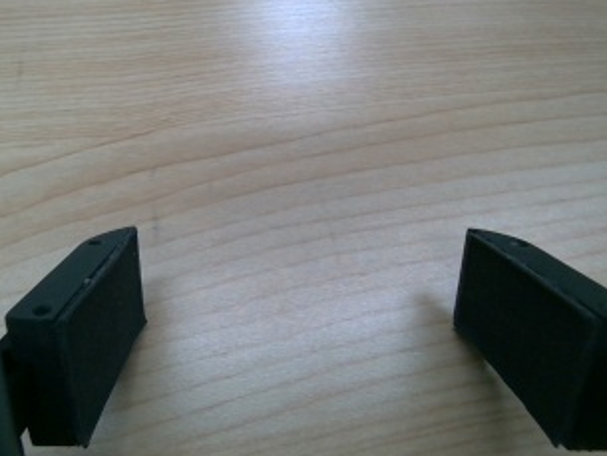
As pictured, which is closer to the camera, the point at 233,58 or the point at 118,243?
the point at 118,243

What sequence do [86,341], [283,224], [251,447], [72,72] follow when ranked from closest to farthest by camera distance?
[86,341]
[251,447]
[283,224]
[72,72]

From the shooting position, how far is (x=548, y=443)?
0.314 ft

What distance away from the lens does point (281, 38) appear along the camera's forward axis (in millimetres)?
152

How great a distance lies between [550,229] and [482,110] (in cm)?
4.4

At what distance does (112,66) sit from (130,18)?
25mm

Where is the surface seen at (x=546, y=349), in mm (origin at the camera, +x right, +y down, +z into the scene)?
(38, 19, 71)

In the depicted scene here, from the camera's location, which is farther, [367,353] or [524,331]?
[367,353]

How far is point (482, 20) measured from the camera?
164 mm

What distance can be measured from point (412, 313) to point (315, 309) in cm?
2.3

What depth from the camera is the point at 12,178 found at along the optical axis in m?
0.114

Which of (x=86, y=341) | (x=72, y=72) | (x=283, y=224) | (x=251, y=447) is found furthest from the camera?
(x=72, y=72)

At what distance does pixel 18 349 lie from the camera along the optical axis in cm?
5.8

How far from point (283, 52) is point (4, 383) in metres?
0.129

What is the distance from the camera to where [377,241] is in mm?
115

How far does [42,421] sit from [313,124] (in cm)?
10.4

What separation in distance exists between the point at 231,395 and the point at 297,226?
1.79 inches

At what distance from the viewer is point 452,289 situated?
0.364 ft

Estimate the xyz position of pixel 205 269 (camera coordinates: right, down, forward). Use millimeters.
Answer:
(-25, 11, 107)

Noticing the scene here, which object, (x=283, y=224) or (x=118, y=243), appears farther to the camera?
(x=283, y=224)

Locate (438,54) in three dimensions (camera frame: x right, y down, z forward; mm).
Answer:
(46, -60, 153)

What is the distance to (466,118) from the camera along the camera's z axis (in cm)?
14.0

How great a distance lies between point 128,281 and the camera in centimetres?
7.9
